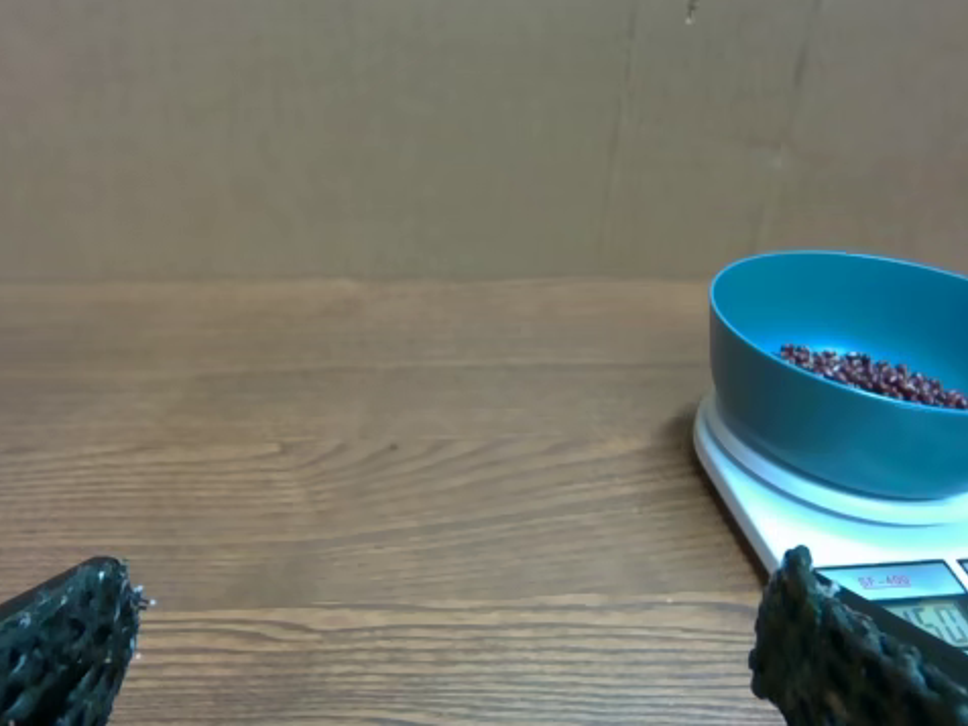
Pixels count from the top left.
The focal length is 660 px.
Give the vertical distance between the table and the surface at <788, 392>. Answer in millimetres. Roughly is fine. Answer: It's 88 mm up.
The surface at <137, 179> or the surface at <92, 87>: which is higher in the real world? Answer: The surface at <92, 87> is higher.
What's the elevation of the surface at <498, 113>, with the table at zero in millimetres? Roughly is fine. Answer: Its height is 146 mm.
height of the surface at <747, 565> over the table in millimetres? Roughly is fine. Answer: Its height is 0 mm.
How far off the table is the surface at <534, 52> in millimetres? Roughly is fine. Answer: It's 192 mm up.
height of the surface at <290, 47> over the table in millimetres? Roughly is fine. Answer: It's 195 mm up.
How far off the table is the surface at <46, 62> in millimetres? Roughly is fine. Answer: It's 185 mm up.
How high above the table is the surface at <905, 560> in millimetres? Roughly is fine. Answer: It's 22 mm up.
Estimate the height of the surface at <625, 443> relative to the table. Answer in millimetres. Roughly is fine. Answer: It's 0 mm up.
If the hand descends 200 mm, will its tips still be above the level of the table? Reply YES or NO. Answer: NO
